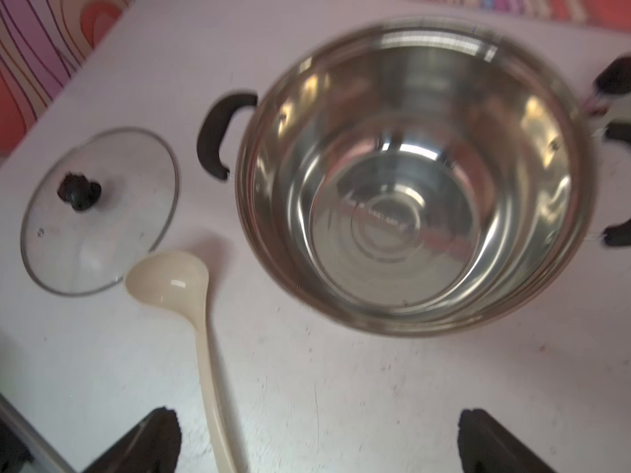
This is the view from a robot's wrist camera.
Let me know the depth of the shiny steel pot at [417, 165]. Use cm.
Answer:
I'd say 33.6 centimetres.
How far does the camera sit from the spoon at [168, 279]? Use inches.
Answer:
It's 14.2 inches away.
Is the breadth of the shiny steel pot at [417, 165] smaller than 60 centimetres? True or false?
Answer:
true
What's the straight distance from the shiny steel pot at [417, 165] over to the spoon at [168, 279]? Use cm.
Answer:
Somewhere around 32.5 centimetres.
